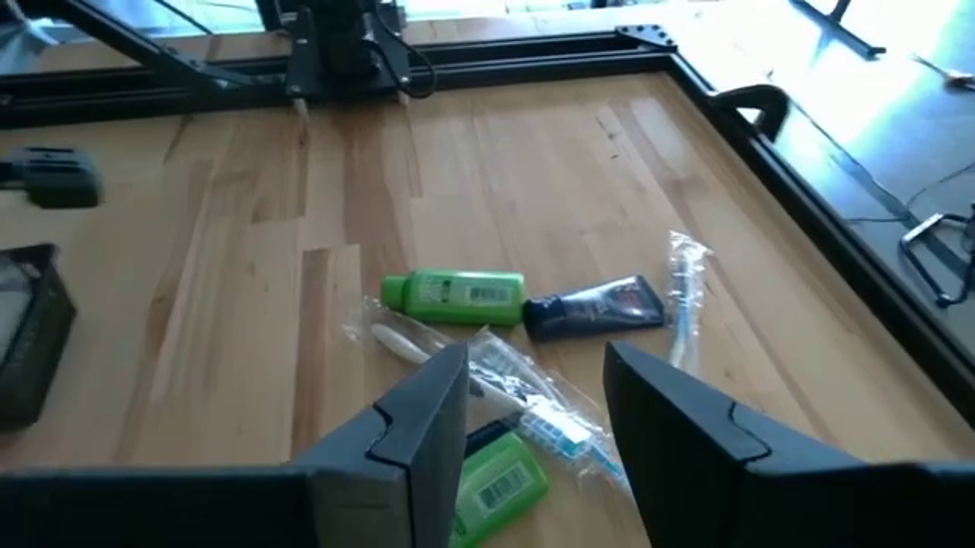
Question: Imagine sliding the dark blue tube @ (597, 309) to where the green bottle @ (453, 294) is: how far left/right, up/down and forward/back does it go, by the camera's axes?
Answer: Left by 9.7 cm, then up by 1.0 cm, then back by 0.2 cm.

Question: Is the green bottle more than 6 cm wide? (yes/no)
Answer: No.

